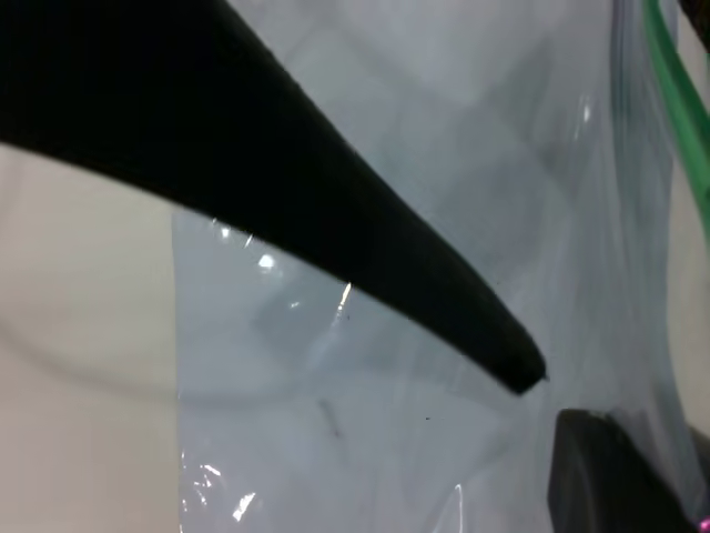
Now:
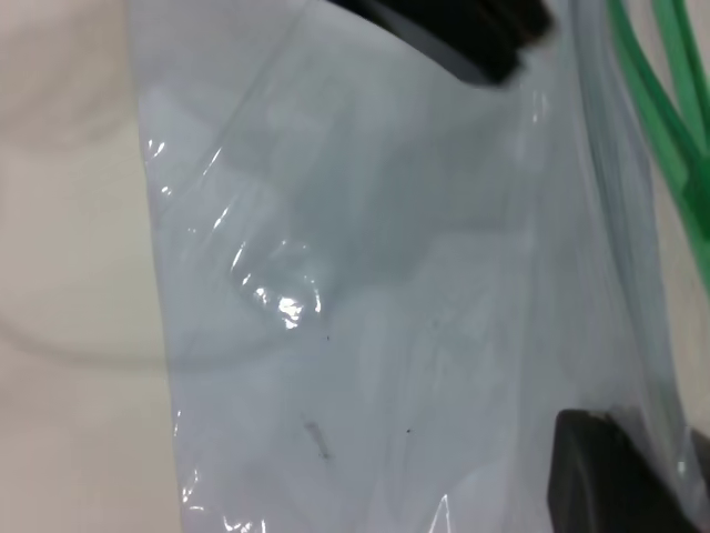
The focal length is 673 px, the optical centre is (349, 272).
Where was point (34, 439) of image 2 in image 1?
[38, 395]
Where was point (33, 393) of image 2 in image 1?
[40, 348]
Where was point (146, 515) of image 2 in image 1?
[149, 485]
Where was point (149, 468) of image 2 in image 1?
[156, 436]
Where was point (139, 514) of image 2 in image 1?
[141, 483]
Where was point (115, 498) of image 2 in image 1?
[118, 464]
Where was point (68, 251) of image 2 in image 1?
[88, 206]
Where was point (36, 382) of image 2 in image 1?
[44, 337]
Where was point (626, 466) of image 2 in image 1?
on the gripper
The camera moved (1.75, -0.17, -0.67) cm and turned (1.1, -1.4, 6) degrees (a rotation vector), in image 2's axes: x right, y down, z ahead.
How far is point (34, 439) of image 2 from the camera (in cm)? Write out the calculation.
In image 1: (38, 395)
Lens distortion: small
With the camera's turn undone = (38, 395) rotated by (-1.1, 1.4, -6) degrees = (72, 438)
Parallax in x = 72 − 34 = 38 px
Pixels from centre = 72 − 349 = -277 px
Depth = (focal length × move right − pixels from centre × move ahead) ÷ parallax = (673 × 1.75 − (-277) × (-0.67)) ÷ 38 = (1177.75 − 185.59) ÷ 38 = 992.16 ÷ 38 = 26.1 cm
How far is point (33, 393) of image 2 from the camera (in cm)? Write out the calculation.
In image 1: (40, 348)
Lens distortion: small
With the camera's turn undone = (40, 348) rotated by (-1.1, 1.4, -6) degrees = (69, 391)
Parallax in x = 69 − 33 = 36 px
Pixels from centre = 69 − 349 = -280 px
Depth = (focal length × move right − pixels from centre × move ahead) ÷ parallax = (673 × 1.75 − (-280) × (-0.67)) ÷ 36 = (1177.75 − 187.6) ÷ 36 = 990.15 ÷ 36 = 27.5 cm
